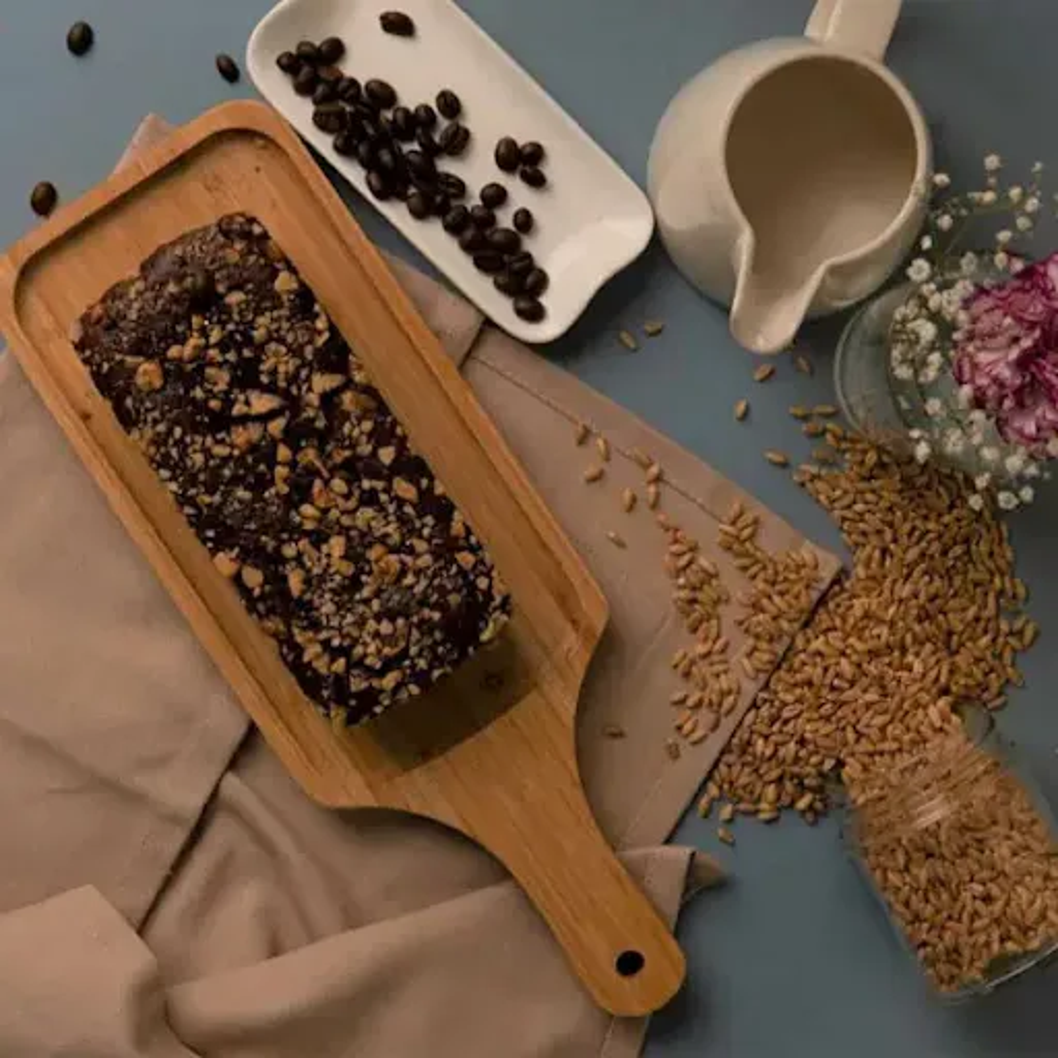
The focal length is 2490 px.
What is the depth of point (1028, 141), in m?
0.880
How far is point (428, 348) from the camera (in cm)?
85.0
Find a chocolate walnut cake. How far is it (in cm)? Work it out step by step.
Position in the image: (294, 468)
Endpoints: (149, 261), (434, 678)
Size in the image = sqrt((434 - 149)^2 + (678 - 261)^2) = 505 px
True size: about 16.5 cm
Distance from the camera = focal length * true size / size in the image = 2490 * 16.5 / 505 = 81.4 cm
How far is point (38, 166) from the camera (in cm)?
87.4
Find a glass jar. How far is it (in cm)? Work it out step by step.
Position in the image: (904, 397)
Endpoints: (844, 331), (997, 486)
Size in the image = sqrt((997 - 844)^2 + (486 - 331)^2) = 218 px
True size: about 7.4 cm
Distance from the camera = focal length * true size / size in the image = 2490 * 7.4 / 218 = 84.5 cm
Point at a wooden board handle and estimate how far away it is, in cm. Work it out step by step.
Position in the image: (573, 873)
Endpoints: (499, 724), (651, 1009)
Size in the image = sqrt((651 - 499)^2 + (1009 - 724)^2) = 323 px
True size: about 11.0 cm
Distance from the camera = focal length * true size / size in the image = 2490 * 11.0 / 323 = 84.8 cm
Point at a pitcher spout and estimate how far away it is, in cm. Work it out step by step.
Position in the image: (769, 304)
Endpoints: (751, 240), (765, 352)
Size in the image = sqrt((765 - 751)^2 + (352 - 240)^2) = 113 px
True size: about 3.7 cm
Distance from the camera = focal length * true size / size in the image = 2490 * 3.7 / 113 = 81.5 cm
